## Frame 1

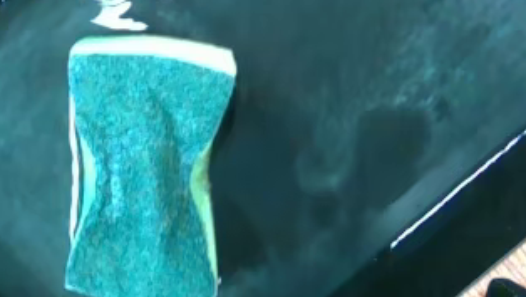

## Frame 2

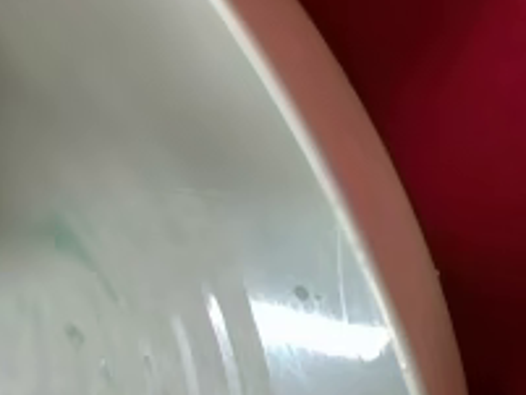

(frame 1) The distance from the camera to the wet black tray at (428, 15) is 21 cm.
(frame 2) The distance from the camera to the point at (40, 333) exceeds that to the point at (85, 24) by 3 cm.
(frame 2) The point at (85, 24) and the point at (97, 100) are 1 cm apart.
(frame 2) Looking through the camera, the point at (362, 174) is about 9 cm away.
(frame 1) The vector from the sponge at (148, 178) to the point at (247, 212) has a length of 5 cm.
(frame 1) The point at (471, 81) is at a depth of 22 cm.
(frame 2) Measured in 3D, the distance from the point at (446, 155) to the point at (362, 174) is 1 cm.
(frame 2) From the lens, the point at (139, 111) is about 11 cm away.
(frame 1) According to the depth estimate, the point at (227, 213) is 21 cm from the camera.
